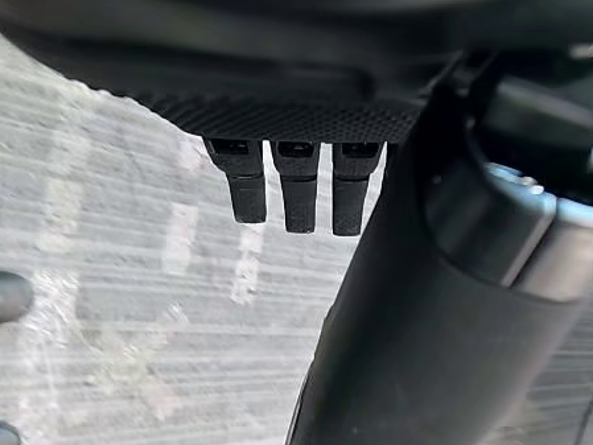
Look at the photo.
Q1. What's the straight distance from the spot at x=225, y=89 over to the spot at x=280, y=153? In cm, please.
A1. It comes to 6.5 centimetres.

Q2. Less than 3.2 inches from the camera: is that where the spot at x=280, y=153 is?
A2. No

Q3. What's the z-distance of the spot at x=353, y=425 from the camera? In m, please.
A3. 0.064 metres, roughly.

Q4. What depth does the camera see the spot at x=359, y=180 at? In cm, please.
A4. Maybe 13.6 centimetres.

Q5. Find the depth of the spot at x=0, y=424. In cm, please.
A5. It's 51.4 centimetres away.

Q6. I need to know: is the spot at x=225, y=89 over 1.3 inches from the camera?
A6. Yes

